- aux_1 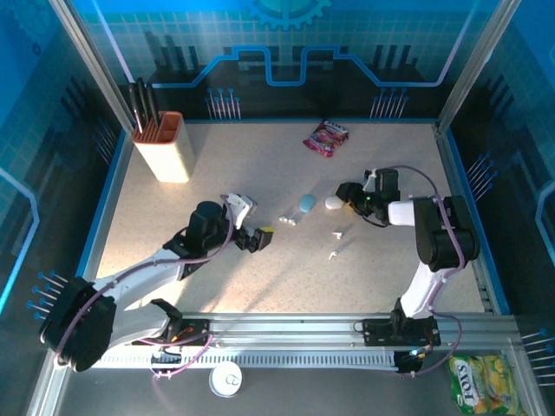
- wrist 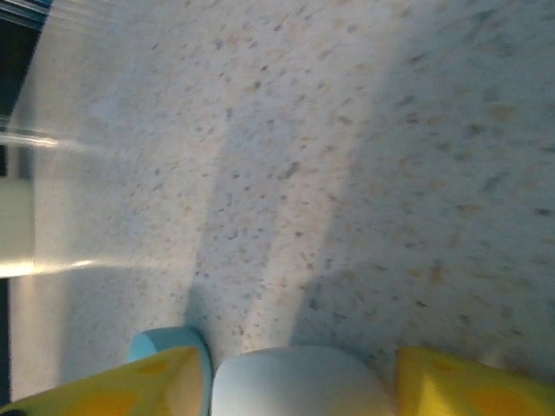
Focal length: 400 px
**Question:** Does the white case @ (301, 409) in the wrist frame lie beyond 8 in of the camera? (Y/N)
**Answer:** N

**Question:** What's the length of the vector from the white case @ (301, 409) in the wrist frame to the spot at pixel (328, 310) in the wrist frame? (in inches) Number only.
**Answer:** 1.4

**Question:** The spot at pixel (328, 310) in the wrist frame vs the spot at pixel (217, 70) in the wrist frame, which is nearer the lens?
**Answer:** spot at pixel (328, 310) in the wrist frame

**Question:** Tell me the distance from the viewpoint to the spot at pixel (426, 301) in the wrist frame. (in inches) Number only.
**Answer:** 3.8

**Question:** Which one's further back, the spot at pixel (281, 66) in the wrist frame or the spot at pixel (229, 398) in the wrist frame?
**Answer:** spot at pixel (281, 66) in the wrist frame

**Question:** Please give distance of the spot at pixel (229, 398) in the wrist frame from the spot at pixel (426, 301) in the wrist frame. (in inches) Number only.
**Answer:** 2.2

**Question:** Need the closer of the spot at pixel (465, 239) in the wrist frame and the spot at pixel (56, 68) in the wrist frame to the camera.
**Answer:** spot at pixel (465, 239) in the wrist frame

